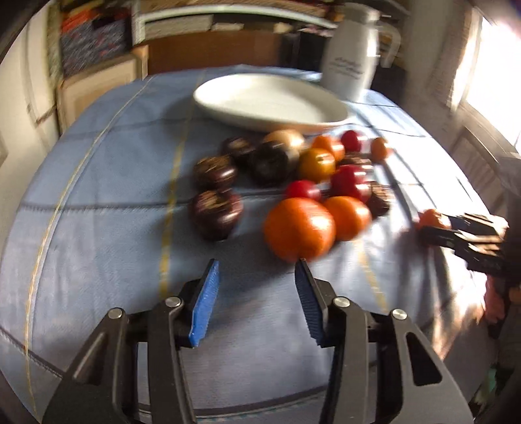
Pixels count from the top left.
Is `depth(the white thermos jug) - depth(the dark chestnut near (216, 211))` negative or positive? positive
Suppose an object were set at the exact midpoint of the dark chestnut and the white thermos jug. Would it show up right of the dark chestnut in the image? yes
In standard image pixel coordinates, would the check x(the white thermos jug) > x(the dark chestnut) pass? yes
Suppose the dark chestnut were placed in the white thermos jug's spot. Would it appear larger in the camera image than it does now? no
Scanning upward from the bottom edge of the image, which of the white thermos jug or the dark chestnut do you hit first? the dark chestnut
